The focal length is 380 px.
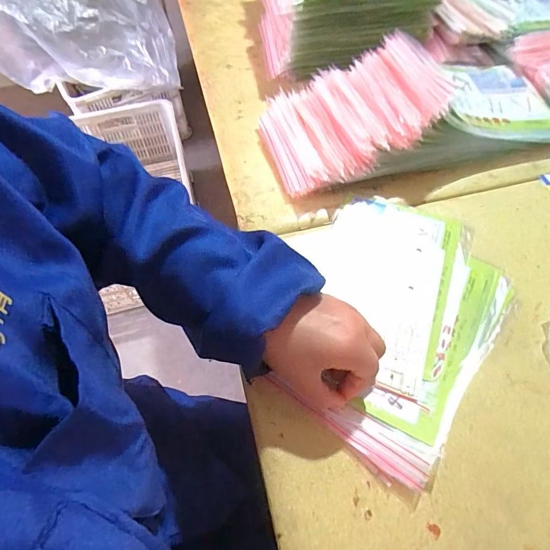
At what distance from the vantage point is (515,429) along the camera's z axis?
336 millimetres

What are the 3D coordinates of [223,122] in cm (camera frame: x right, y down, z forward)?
(-7.8, -23.1, 57.7)

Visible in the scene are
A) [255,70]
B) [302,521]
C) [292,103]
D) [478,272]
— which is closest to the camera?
[302,521]

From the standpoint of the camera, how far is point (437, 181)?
49.8cm

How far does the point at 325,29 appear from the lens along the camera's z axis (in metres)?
0.57

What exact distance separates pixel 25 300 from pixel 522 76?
685mm

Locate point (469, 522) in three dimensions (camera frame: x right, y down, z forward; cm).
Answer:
(15.6, 19.8, 30.5)

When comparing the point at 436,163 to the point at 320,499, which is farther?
the point at 436,163

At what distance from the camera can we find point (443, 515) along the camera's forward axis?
12.11 inches

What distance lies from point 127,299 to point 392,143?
97.3 centimetres

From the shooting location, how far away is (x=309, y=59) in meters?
0.59

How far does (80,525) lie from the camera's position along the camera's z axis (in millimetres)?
176

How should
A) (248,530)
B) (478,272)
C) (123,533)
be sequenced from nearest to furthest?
(123,533) → (478,272) → (248,530)

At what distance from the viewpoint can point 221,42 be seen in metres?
0.69

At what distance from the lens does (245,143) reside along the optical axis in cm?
54.5

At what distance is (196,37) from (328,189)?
446 millimetres

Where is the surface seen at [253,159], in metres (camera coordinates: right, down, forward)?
(-0.030, -0.161, 0.528)

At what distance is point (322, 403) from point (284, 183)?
11.19 inches

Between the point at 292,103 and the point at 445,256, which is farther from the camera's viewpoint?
the point at 292,103

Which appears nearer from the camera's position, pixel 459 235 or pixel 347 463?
pixel 347 463

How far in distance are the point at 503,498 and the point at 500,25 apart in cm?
63.6

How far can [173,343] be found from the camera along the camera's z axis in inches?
44.86

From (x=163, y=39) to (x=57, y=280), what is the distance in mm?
1270
